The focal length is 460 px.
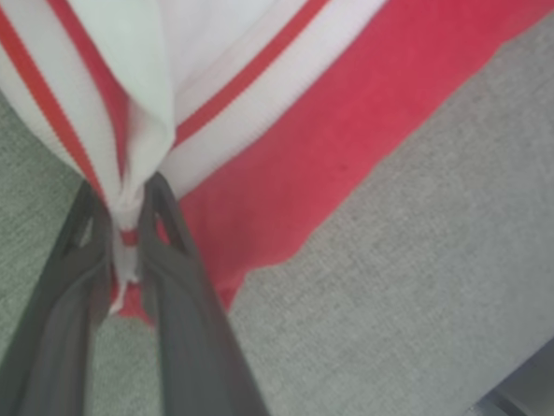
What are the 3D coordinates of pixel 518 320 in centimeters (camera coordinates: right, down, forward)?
(8.3, 3.9, 19.3)

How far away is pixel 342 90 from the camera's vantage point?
0.118 metres

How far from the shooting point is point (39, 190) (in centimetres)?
9.6

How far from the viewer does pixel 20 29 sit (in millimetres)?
77

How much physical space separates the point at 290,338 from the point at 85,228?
0.267ft

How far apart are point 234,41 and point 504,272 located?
0.128m

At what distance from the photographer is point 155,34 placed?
8.4cm

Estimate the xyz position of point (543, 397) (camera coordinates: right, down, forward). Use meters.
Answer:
(0.194, 0.140, 0.415)

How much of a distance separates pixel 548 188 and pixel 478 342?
0.058 meters

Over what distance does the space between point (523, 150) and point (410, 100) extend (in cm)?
5.0

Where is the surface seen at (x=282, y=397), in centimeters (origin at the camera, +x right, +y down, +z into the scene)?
(0.1, 5.8, 15.4)

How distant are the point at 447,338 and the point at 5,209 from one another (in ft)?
0.495

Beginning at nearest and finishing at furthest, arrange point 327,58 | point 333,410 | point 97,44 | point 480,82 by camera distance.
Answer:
point 97,44, point 327,58, point 480,82, point 333,410

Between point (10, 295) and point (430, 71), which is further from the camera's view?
point (430, 71)

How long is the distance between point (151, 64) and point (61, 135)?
2.4 cm

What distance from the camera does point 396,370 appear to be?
174mm

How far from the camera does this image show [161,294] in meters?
0.073

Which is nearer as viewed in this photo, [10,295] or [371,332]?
[10,295]

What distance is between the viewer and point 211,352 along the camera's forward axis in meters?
0.065

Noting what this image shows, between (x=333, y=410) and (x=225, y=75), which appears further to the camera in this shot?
(x=333, y=410)

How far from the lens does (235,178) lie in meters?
0.113

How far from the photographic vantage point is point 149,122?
0.092 meters

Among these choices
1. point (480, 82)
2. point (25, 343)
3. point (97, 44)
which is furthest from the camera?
point (480, 82)
